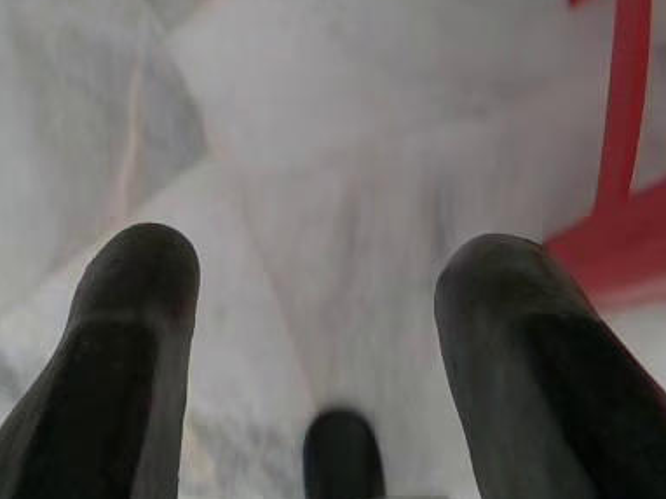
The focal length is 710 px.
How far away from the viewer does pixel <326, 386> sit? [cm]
65 cm
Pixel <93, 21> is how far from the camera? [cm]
70 cm
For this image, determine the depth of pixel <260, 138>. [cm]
69 cm
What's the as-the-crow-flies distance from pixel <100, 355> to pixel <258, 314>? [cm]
60 cm
